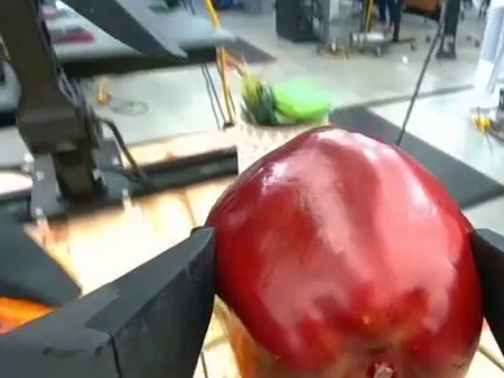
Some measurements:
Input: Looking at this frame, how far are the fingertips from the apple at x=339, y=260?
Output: 0.8 inches
